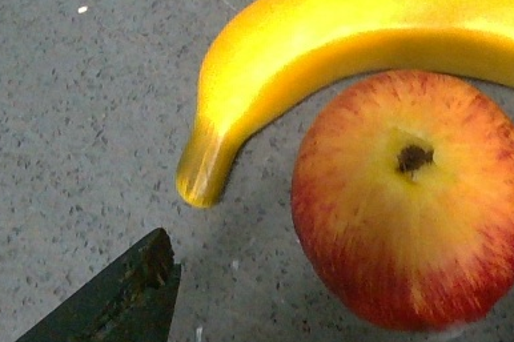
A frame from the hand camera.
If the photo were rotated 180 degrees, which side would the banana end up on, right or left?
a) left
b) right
a) left

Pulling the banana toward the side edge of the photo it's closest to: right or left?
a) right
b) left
a) right

